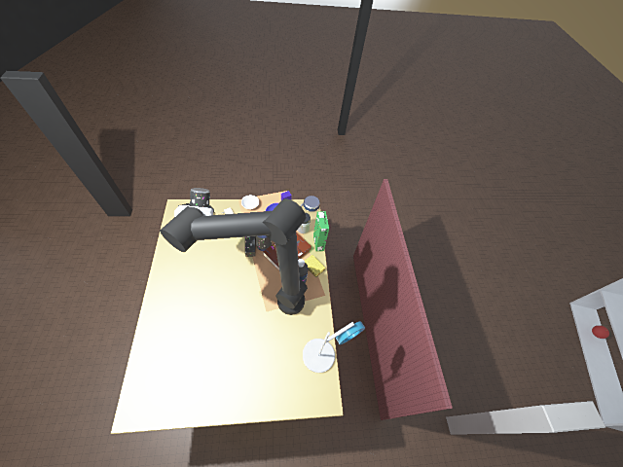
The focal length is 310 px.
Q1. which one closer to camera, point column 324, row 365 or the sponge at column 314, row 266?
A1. point column 324, row 365

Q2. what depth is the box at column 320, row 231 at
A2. ~1.299 m

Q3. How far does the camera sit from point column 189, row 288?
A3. ~1.291 m

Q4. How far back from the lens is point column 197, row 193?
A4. ~1.051 m

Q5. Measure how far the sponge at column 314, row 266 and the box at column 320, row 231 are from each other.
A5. ~0.173 m

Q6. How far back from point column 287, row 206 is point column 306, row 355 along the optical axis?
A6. ~0.340 m

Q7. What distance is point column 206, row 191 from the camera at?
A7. ~1.073 m

